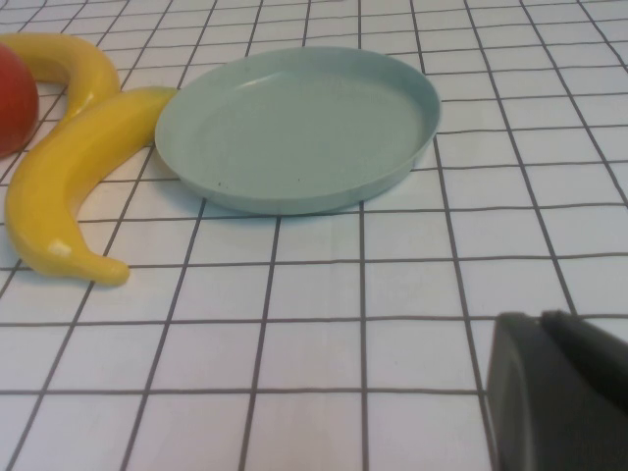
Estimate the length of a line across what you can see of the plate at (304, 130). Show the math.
True size ≈ 18.0 cm
Edge pixels: (156, 139), (437, 123)
Size in the image = √((437 - 156)² + (139 - 123)²) = 281 px
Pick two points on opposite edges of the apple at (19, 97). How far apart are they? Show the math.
True size ≈ 6.3 cm
Edge pixels: (19, 57), (19, 149)
Size in the image = 149 - 57 = 92 px
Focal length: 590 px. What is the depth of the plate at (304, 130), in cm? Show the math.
Distance from the camera = focal length · true size / size in the image = 590 · 18.0 / 281 = 37.8 cm
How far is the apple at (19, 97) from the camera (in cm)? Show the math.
Distance from the camera = focal length · true size / size in the image = 590 · 6.3 / 92 = 40.4 cm
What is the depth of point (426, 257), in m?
0.314
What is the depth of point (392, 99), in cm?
41.9
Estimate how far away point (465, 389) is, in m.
0.254
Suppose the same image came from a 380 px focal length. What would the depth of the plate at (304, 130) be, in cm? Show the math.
Distance from the camera = focal length · true size / size in the image = 380 · 18.0 / 281 = 24.3 cm
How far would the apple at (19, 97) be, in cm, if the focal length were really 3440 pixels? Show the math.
Distance from the camera = focal length · true size / size in the image = 3440 · 6.3 / 92 = 235.6 cm
